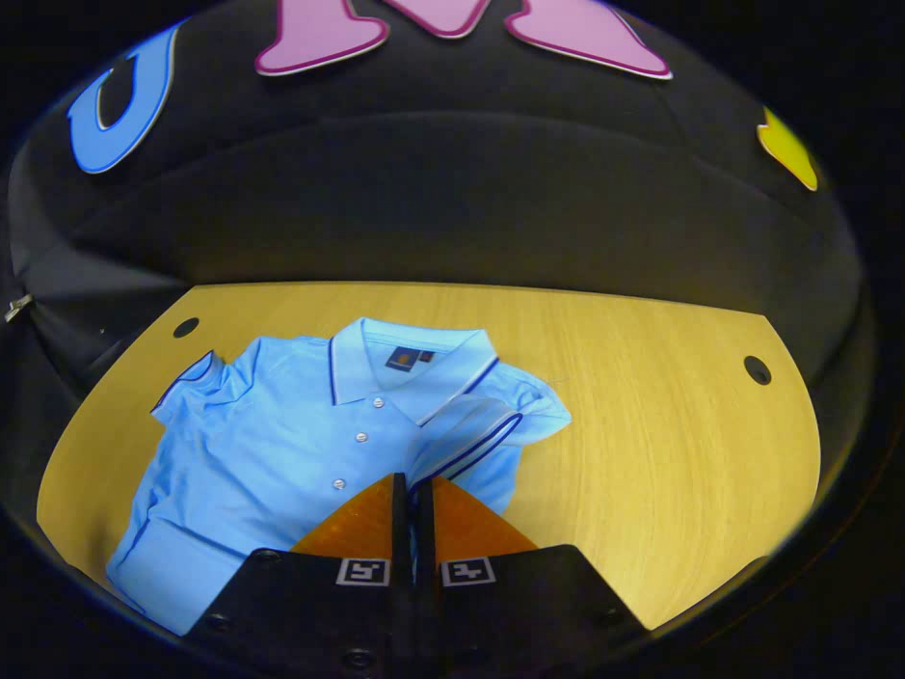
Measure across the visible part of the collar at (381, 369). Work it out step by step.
Physical size ~ 15.2 cm
Edge pixels: (329, 364), (479, 380)
Size in the image = sqrt((479 - 329)**2 + (380 - 364)**2) = 151 px
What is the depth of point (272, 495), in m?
0.201
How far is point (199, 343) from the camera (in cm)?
37.7
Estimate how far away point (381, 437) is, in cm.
23.9
